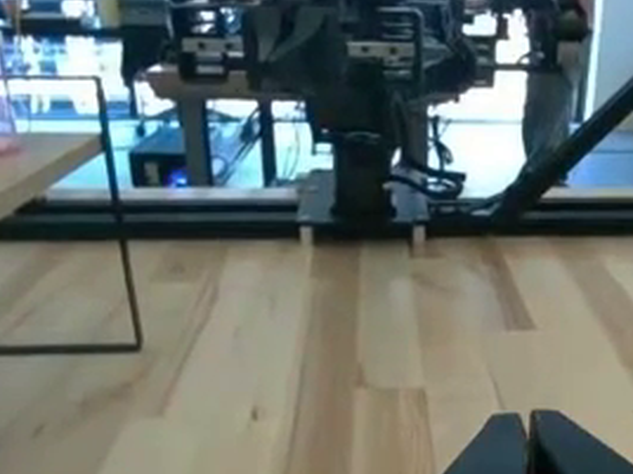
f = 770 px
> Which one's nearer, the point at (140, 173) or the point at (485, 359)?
point at (485, 359)
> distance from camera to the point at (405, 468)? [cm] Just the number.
39.4
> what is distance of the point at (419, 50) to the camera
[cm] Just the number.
65.1
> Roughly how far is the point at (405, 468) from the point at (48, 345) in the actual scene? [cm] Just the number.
28.6
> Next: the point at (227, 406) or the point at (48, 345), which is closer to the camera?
point at (227, 406)
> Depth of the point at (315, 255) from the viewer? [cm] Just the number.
72.0
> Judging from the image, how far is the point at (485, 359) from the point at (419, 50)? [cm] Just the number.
28.0
